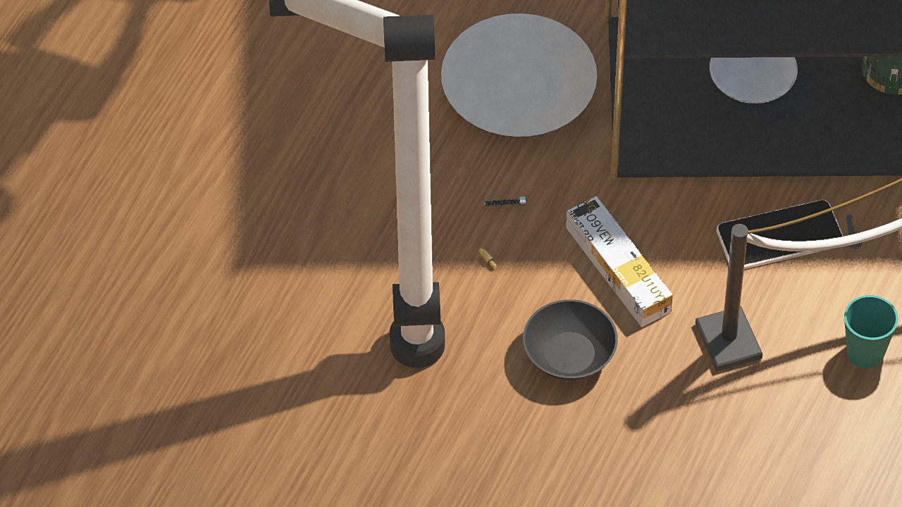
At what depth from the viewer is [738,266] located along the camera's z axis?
4.492m

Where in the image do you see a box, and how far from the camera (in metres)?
(619, 261), 4.666 metres

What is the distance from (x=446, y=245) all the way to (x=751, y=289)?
1.286 feet

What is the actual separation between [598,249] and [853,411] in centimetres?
38.2

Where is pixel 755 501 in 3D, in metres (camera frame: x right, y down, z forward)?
(0.369, 0.302, 4.509)

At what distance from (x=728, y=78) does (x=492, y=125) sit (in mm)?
321

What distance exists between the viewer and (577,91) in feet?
15.932

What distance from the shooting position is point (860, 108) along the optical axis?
4846 millimetres

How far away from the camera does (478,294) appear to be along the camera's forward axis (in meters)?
4.686

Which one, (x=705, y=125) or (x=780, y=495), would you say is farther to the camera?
(x=705, y=125)

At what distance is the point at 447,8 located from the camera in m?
4.953

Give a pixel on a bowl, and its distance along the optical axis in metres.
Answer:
(754, 77), 4.870 metres

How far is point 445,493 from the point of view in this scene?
4517 mm

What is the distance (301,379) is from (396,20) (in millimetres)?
590

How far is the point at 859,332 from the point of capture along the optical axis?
463.2cm

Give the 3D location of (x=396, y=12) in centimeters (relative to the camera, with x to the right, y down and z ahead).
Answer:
(-7.3, -32.2, 495.0)

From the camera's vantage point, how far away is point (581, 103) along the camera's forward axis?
4.835 meters
